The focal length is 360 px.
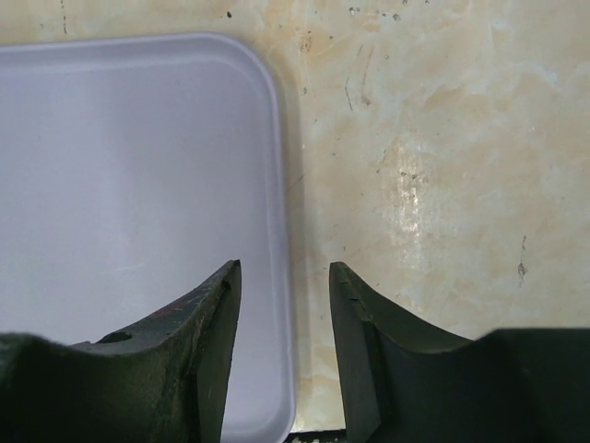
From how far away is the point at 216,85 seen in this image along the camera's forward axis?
0.175 m

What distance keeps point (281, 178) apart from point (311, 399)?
123 millimetres

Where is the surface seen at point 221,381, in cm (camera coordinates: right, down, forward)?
(-2.1, 4.6, 10.5)

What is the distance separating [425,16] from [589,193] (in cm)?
11.8

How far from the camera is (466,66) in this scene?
0.558 ft

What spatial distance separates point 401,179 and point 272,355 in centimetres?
11.5

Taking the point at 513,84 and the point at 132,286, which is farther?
the point at 132,286

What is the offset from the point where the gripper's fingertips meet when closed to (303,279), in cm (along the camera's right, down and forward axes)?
(0.8, 0.9, 4.1)

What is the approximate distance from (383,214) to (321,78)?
7.3 centimetres

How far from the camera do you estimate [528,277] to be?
184 mm

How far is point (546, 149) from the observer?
174 mm

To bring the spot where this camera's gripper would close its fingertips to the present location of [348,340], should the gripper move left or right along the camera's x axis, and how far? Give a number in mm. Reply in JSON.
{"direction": "right", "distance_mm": 19}

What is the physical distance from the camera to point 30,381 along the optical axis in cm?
3.2

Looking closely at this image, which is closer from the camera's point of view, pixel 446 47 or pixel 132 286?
pixel 446 47

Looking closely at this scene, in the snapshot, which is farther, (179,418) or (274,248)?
(274,248)

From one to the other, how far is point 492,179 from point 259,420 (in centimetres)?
17.9

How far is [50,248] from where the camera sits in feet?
0.631

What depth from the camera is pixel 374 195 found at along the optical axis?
0.182 m

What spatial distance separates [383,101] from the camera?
17.5cm

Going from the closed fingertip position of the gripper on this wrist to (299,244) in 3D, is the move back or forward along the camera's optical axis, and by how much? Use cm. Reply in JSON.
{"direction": "forward", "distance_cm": 3.9}

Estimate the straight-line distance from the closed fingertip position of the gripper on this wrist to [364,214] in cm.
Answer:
5.8

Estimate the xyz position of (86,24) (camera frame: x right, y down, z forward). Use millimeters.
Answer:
(-102, -98, 175)

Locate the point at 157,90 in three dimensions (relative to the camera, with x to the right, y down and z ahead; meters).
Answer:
(-0.068, -0.066, 0.177)

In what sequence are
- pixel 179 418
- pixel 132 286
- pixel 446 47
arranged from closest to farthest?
pixel 179 418 → pixel 446 47 → pixel 132 286

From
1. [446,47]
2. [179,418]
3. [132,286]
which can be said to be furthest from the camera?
[132,286]

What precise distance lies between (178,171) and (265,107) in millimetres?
54

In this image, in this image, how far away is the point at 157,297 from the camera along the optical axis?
0.194m
